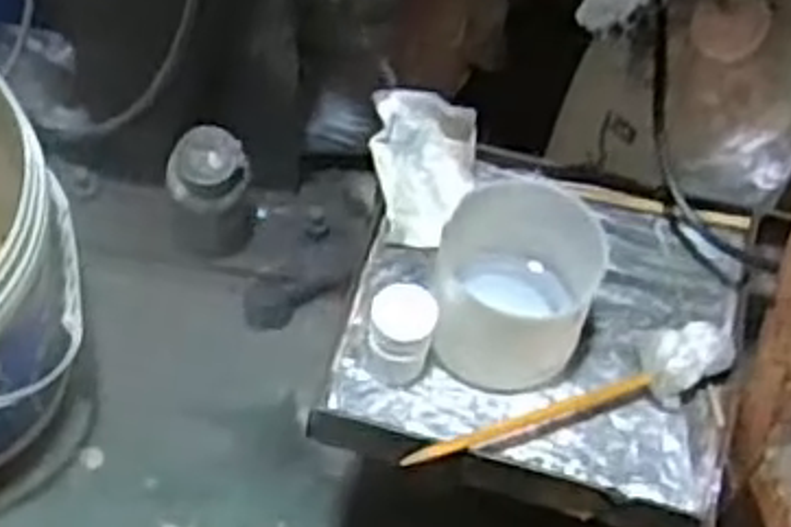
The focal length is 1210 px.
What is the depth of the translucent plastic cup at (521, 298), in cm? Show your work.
Endpoints: (519, 176), (519, 393)
Physical size: about 12.2 cm
Apparent size = 393 - 176 = 217 px
Distance from the camera = focal length * physical size / apparent size = 1210 * 12.2 / 217 = 68.0 cm
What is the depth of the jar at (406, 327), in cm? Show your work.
Endpoints: (409, 281), (388, 385)
Physical size: about 5.9 cm
Apparent size = sqrt((409 - 388)^2 + (385 - 281)^2) = 106 px
Distance from the camera = focal length * physical size / apparent size = 1210 * 5.9 / 106 = 67.3 cm
